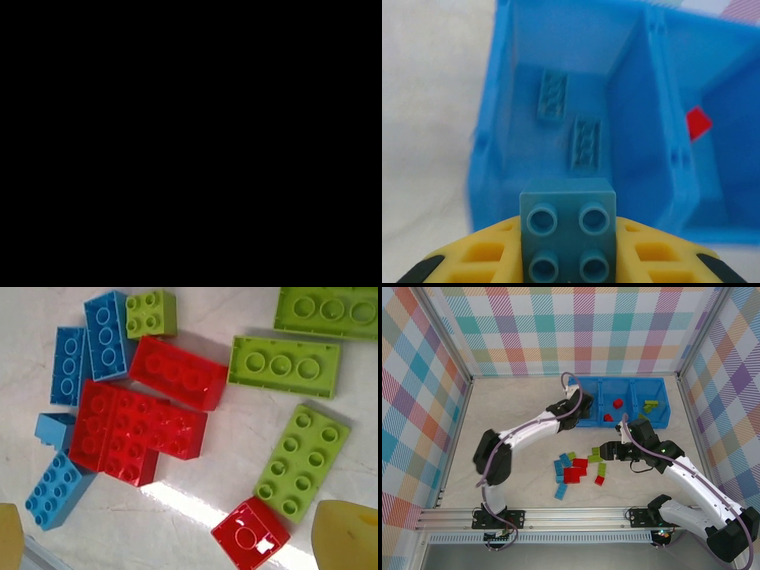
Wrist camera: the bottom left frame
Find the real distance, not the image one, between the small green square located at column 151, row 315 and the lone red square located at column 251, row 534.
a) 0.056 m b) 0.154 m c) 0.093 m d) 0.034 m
b)
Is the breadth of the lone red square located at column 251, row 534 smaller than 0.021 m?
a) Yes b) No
b)
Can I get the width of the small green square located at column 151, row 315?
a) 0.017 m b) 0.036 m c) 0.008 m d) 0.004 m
b)
